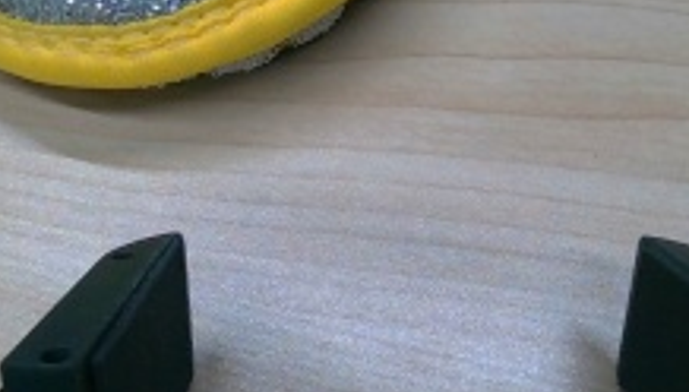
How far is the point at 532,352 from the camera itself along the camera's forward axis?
112 millimetres

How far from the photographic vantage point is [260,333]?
113 millimetres

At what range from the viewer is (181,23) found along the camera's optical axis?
0.392 feet

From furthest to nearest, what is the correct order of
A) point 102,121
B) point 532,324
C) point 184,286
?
point 102,121 → point 532,324 → point 184,286

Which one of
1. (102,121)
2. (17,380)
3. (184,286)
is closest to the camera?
(17,380)

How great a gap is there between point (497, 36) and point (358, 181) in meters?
0.05

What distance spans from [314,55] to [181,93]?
0.092ft

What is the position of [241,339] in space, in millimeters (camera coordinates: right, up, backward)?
(-17, -24, -113)

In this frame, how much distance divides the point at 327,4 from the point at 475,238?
0.05 m

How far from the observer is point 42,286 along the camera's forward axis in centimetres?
11.8

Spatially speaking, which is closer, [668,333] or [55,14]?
[668,333]

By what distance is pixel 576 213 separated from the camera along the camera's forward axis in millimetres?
126

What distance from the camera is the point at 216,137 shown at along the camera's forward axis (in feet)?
0.44

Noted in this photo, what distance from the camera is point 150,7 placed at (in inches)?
4.63

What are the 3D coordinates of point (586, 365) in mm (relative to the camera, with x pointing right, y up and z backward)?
(40, -28, -110)

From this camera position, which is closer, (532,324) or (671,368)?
(671,368)

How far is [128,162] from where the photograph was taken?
0.13m

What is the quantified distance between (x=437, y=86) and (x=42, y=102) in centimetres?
7.8

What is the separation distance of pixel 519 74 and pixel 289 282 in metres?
0.07

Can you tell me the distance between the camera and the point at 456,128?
0.444 feet

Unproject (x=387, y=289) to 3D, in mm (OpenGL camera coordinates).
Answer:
(7, -16, -118)

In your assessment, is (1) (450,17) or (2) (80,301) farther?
(1) (450,17)
